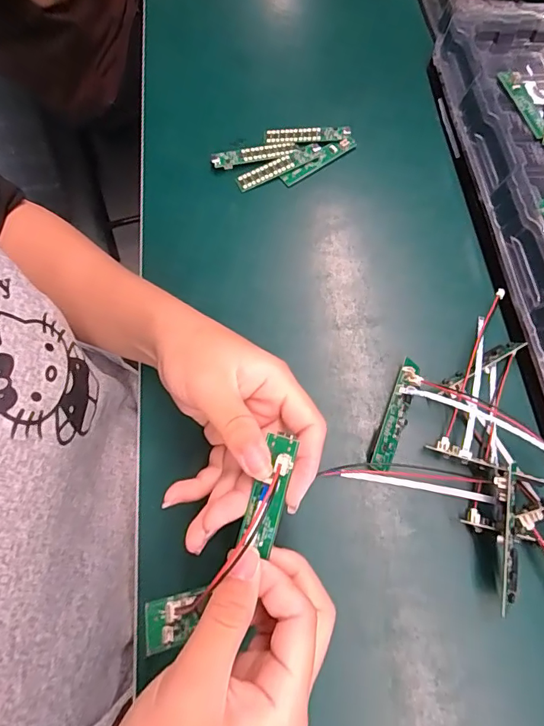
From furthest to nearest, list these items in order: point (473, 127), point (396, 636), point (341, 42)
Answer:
point (341, 42) > point (473, 127) > point (396, 636)

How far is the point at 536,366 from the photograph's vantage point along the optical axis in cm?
31.3

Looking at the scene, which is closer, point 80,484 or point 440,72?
point 80,484

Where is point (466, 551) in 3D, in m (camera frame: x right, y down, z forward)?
(0.133, 0.122, 0.304)

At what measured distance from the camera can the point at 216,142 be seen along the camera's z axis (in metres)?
0.409

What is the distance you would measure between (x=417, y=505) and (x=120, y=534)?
19.7 centimetres

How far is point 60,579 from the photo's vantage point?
250 mm

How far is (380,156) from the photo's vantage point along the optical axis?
39.9 centimetres

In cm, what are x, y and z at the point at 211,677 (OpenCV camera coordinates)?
(-2.0, 11.6, 19.3)

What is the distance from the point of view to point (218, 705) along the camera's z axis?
19.0 cm

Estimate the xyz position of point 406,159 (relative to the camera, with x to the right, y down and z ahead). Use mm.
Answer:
(135, -204, 396)

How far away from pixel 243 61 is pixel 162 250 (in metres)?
0.275

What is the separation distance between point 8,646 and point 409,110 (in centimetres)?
49.0

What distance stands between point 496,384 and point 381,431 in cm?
10.1

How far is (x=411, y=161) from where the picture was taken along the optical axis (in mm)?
395

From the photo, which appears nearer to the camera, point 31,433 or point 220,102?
point 31,433

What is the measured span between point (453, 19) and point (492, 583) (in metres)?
0.487

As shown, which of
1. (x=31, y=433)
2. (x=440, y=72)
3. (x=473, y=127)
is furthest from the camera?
(x=440, y=72)

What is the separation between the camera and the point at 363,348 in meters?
0.345

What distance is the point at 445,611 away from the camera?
29.6 cm

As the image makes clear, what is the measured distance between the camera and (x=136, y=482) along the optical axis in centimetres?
34.6

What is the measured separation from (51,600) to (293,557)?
115 mm

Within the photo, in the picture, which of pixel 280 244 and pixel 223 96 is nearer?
pixel 280 244
